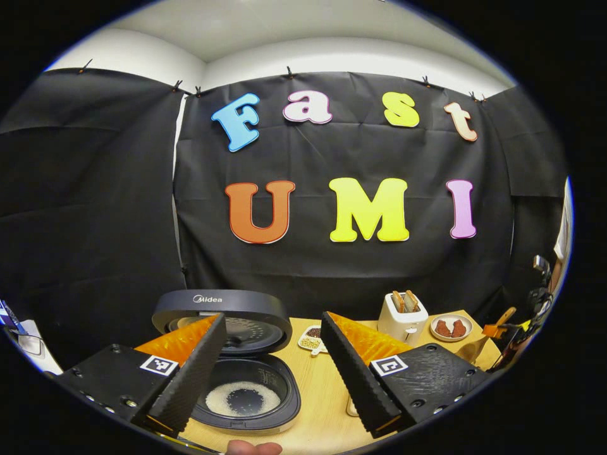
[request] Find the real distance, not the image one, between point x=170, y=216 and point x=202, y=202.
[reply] Point x=170, y=216 and point x=202, y=202 are 18.0 cm apart.
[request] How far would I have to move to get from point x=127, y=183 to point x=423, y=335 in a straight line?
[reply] The vector from point x=127, y=183 to point x=423, y=335 has a length of 136.5 cm.
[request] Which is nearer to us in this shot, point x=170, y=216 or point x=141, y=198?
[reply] In the depth comparison of point x=170, y=216 and point x=141, y=198, the closer one is point x=141, y=198.
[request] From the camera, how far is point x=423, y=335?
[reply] Point x=423, y=335 appears at a camera distance of 55.8 cm.
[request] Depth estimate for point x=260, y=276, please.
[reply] Point x=260, y=276 is at a depth of 81.9 cm.
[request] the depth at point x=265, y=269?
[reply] The camera sees point x=265, y=269 at a depth of 81.9 cm.
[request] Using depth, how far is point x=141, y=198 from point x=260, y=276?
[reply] Taking depth into account, point x=141, y=198 and point x=260, y=276 are 66.0 cm apart.
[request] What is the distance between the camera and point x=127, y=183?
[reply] The distance between the camera and point x=127, y=183 comes out to 58.0 cm.
